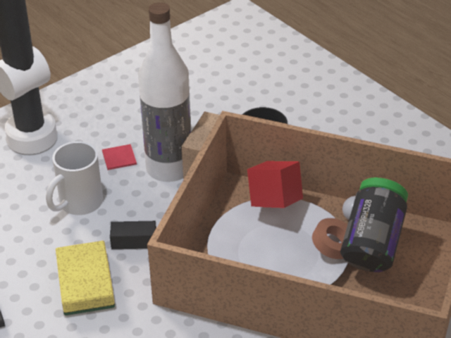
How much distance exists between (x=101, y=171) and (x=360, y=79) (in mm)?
495

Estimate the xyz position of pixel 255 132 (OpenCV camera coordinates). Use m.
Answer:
(0.046, -0.056, 1.620)

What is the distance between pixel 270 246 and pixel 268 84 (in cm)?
40.1

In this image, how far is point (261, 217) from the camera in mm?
1606

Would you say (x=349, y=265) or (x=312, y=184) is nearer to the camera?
(x=349, y=265)

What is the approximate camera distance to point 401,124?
178.4 centimetres

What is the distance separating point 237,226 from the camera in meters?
1.590

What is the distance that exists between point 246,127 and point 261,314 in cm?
32.1

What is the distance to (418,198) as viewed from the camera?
1.595 meters

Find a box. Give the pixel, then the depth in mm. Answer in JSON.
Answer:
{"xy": [131, 234], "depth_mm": 1560}

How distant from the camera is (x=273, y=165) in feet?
5.159

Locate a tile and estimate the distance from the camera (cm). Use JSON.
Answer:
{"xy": [119, 157], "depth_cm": 172.4}

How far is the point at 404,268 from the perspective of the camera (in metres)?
1.536

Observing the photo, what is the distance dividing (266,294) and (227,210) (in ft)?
0.846

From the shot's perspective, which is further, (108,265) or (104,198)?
(104,198)

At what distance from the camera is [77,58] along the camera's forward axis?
3546mm

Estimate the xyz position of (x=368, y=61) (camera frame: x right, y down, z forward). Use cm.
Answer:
(47.3, -35.5, 351.3)

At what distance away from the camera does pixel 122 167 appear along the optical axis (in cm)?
171.1

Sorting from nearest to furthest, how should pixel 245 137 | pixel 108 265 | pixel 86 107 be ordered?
pixel 108 265, pixel 245 137, pixel 86 107
